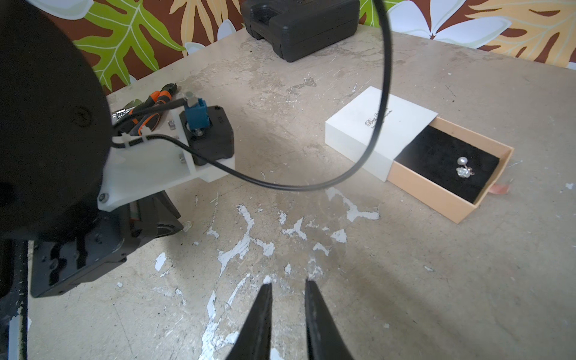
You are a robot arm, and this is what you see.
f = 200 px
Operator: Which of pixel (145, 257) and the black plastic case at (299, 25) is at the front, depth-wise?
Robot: pixel (145, 257)
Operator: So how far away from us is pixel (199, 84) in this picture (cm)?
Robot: roughly 42.4 cm
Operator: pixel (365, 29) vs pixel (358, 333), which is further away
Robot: pixel (365, 29)
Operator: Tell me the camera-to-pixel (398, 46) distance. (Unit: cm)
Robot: roughly 40.2 cm
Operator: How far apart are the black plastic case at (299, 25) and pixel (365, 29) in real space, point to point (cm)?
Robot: roughly 18.6 cm
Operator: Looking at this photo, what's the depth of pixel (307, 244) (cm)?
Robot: roughly 20.4 cm
